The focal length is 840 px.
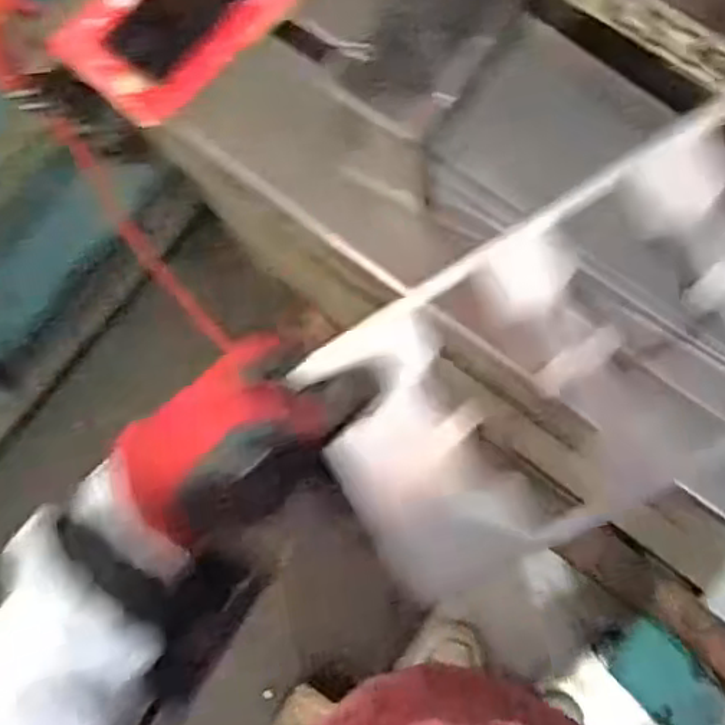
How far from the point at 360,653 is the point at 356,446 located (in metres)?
1.035

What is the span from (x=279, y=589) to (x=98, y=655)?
1.048m

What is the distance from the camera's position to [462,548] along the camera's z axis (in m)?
0.367

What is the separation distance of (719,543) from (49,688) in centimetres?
40.4

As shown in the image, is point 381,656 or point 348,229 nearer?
point 348,229

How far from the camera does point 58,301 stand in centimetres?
153.3

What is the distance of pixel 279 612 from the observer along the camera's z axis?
4.587ft

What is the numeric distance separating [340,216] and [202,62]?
6.40 inches

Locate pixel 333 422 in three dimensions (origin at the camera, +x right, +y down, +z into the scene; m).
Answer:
(-0.012, 0.025, 0.366)

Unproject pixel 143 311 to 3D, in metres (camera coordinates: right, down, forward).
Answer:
(-0.435, -0.108, 1.741)

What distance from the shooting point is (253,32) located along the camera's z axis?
0.656m

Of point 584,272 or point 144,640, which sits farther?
point 144,640

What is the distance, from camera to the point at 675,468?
0.335 metres

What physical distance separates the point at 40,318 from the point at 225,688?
68.5 cm

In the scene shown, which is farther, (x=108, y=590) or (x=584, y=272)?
(x=108, y=590)

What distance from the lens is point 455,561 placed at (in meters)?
0.369

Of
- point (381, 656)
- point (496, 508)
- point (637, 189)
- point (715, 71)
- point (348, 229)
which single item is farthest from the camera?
point (381, 656)

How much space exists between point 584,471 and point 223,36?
0.480 metres

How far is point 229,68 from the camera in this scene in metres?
0.660

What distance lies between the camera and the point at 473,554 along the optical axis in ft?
1.203

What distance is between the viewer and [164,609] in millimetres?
397

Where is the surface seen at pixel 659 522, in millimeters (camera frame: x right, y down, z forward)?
(201, 108, 565)

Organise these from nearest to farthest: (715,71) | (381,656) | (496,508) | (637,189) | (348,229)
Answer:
(637,189) → (496,508) → (715,71) → (348,229) → (381,656)
